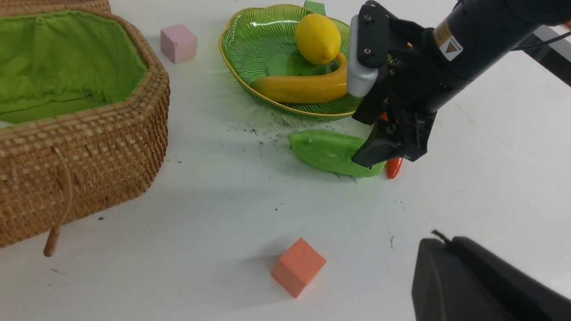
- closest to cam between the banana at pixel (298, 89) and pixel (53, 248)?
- Pixel (53, 248) is nearer.
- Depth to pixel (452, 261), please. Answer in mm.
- 97 mm or so.
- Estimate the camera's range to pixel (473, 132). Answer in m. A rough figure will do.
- Pixel (473, 132) sits about 0.63 m away.
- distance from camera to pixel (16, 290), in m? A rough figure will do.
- Depth: 0.33 m.
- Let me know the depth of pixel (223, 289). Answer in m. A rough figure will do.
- The depth is 0.38 m.
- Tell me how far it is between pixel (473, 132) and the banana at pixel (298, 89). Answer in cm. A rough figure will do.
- Approximately 29 cm.
